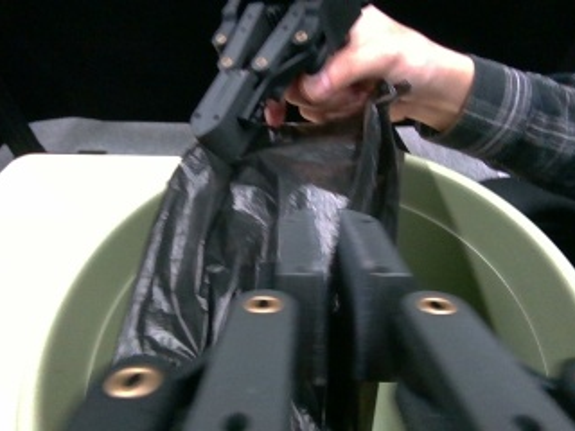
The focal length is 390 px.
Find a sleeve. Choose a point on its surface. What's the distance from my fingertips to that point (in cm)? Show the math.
Where the fingertips would meet: at (324, 241), depth ≈ 11.4 cm
Sleeve: at (572, 130), depth ≈ 30.3 cm
Ahead = object depth - fingertip depth = 30.3 - 11.4 = 18.9 cm
Right of the fingertips ≈ 21.0 cm
Down from the fingertips ≈ -7.5 cm
Straight-line distance = √(ahead² + right² + down²) = √(18.9² + 21.0² + (-7.5)²) = 29.2 cm
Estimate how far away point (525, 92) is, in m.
0.289
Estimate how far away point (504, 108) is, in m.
0.289
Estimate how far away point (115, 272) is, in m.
0.194
